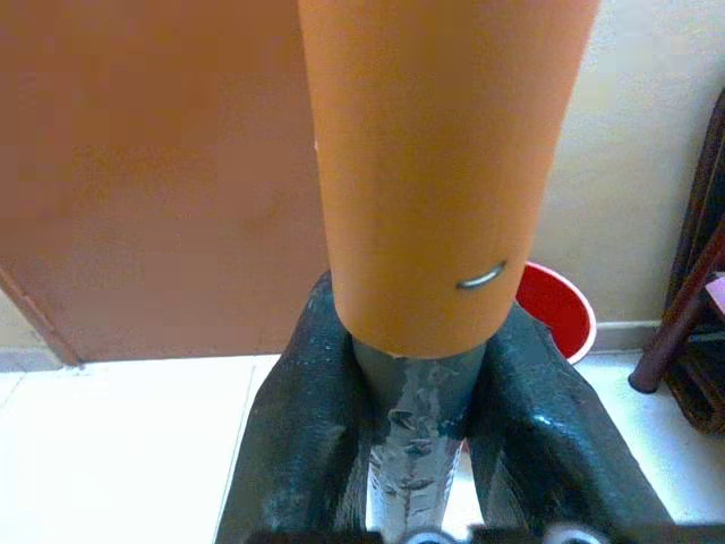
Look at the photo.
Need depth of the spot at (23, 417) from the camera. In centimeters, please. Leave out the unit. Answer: 97.3
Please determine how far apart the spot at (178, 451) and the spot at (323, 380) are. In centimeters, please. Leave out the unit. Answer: 93.9
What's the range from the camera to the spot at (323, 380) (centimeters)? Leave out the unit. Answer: 6.3
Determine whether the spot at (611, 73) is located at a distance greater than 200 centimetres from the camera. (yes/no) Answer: No.
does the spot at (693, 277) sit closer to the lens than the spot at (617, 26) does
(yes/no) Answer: No.
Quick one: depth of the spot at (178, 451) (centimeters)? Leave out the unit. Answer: 86.8
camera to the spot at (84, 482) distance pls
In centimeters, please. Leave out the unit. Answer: 84.7
